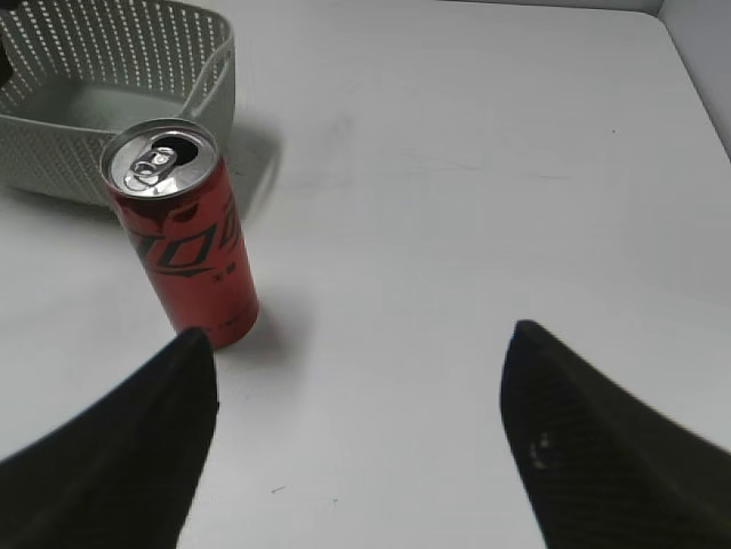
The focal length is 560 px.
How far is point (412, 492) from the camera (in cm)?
30.2
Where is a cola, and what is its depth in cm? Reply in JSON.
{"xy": [183, 229], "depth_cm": 26.3}
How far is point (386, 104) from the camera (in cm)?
51.2
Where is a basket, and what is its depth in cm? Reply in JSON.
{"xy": [114, 79], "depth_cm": 49.3}
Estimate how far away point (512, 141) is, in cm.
48.3
